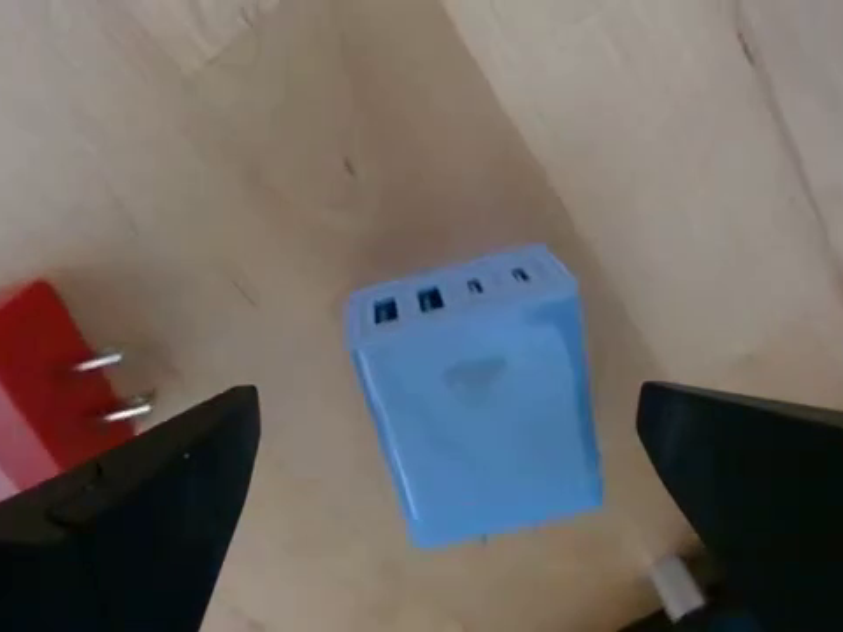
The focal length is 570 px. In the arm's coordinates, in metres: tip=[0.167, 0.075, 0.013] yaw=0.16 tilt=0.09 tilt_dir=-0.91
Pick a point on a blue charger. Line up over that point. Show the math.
Blue charger: at (466, 332)
Going straight down, the gripper lands at: (458, 410)
Gap right in the picture ≈ 0.002 m
Gap up in the picture ≈ 0.016 m
Picture right, in the arm's axes = (cos(yaw), sin(yaw)) = (cos(0.16), sin(0.16)) = (0.987, 0.159)
Picture up, in the arm's axes = (-sin(yaw), cos(yaw)) = (-0.159, 0.987)
Move = gap right * picture right + gap up * picture up = 0.002 * (0.987, 0.159) + 0.016 * (-0.159, 0.987) = (-0.001, 0.016) m
Target = tip + move = (0.167, 0.075) + (-0.001, 0.016) = (0.166, 0.091) m
Distance to move = sqrt((-0.001)^2 + 0.016^2) = 0.016 m
Lined up to begin with (within 0.02 m)? 0.016 < 0.02, so yes
